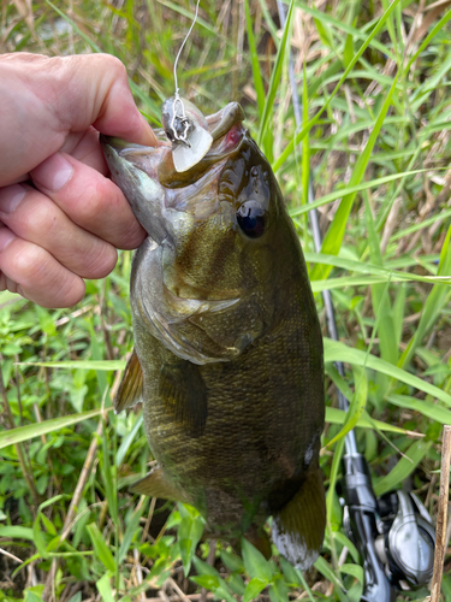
the broad green leaf near x=349, y=200 distance from lens (inches):
18
the silver lure blade near x=191, y=148 distance from lens (inches):
13
straight-line distance the silver lure blade near x=191, y=148 to the broad green leaf near x=349, y=200 (inches):
7
